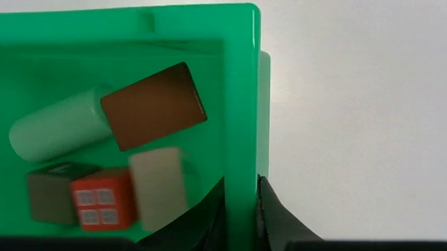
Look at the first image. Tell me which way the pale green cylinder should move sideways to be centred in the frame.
right
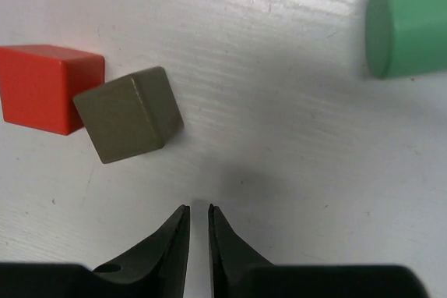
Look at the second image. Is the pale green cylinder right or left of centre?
right
